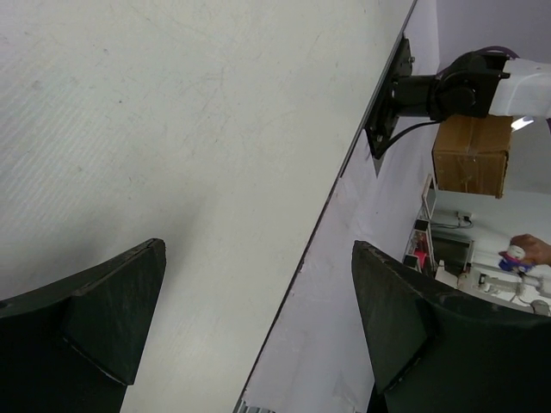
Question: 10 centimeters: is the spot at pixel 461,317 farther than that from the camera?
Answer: no

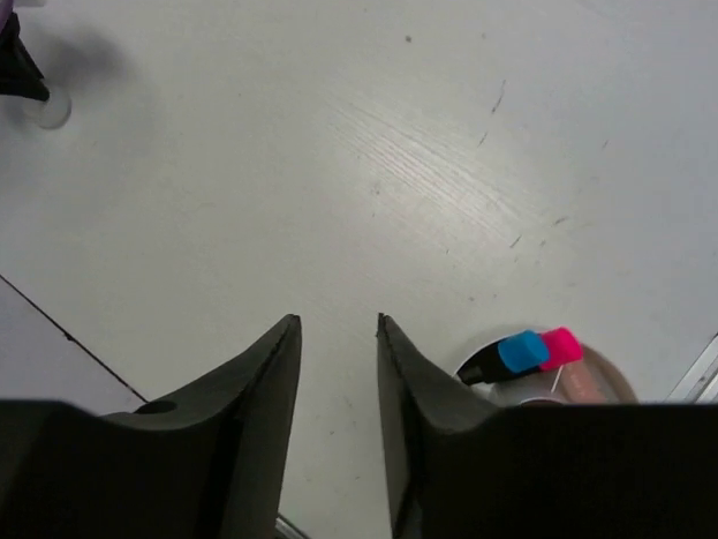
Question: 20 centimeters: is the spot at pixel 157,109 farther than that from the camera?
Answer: yes

